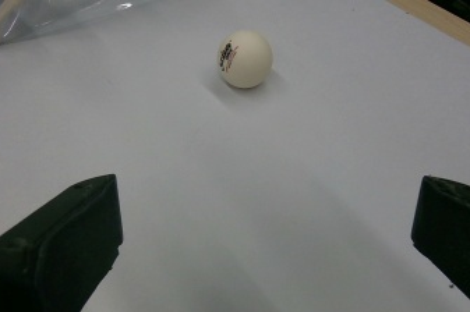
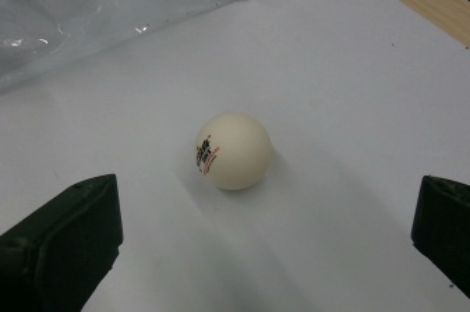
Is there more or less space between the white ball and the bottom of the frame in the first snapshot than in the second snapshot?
more
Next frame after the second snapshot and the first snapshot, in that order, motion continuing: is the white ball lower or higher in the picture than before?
higher
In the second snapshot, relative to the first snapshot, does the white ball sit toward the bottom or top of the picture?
bottom
